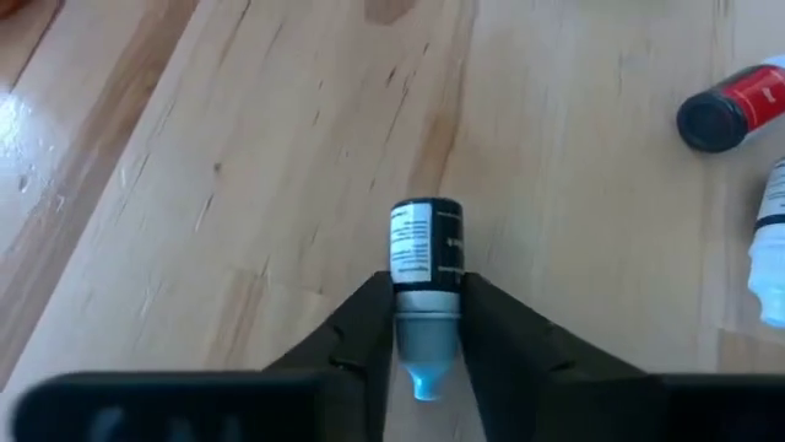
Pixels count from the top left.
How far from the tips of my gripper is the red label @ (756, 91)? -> Looks like 11.1 cm.
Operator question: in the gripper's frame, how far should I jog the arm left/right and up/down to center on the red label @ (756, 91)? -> It's 9.5 cm right and 5.3 cm up.
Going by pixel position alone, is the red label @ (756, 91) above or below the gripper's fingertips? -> The red label @ (756, 91) appears above the gripper's fingertips in the photo.
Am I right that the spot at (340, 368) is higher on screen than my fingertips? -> No.
